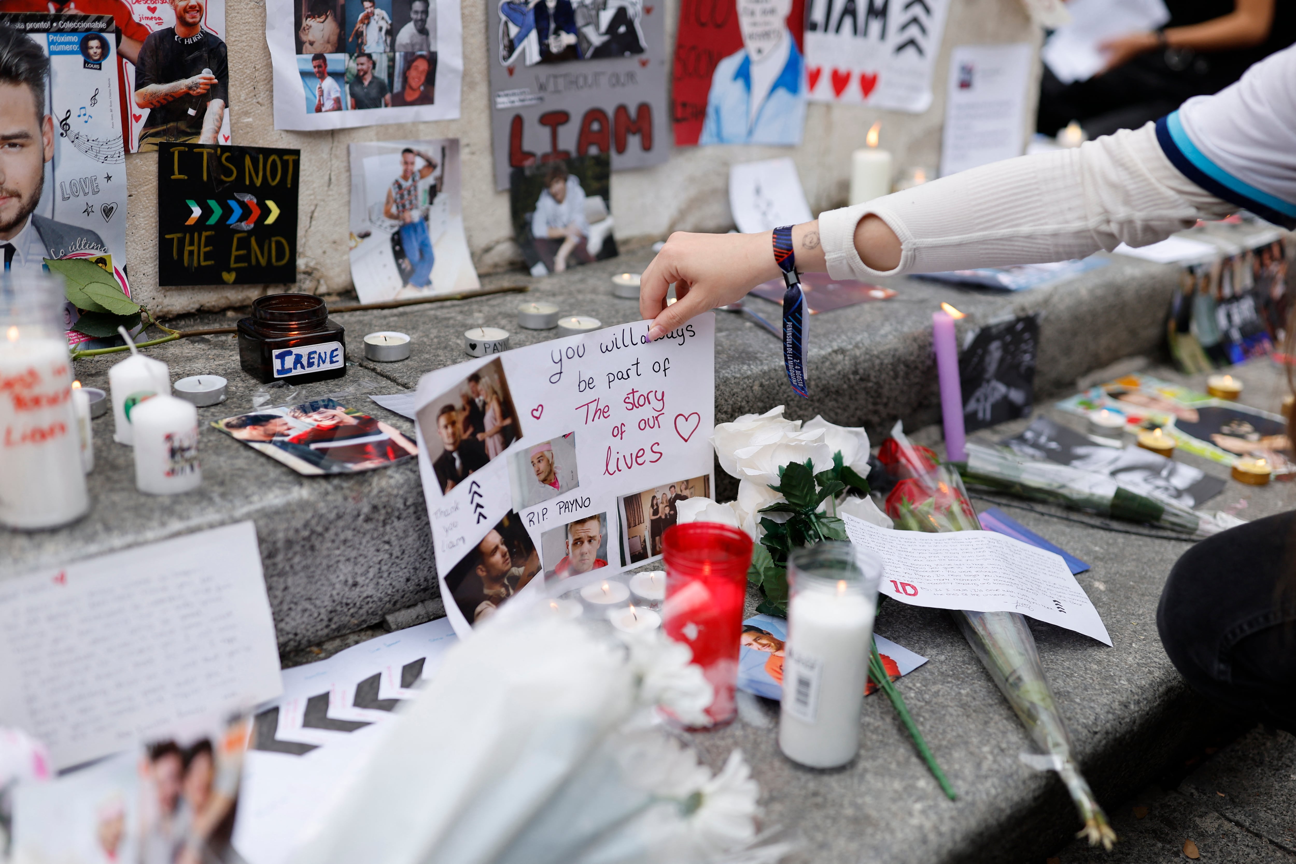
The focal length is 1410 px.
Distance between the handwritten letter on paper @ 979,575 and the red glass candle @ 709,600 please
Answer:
297 mm
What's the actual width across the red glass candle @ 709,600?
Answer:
59 mm
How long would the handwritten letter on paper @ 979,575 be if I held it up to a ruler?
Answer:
223 mm
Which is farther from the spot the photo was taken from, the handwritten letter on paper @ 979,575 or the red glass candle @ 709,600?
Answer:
the handwritten letter on paper
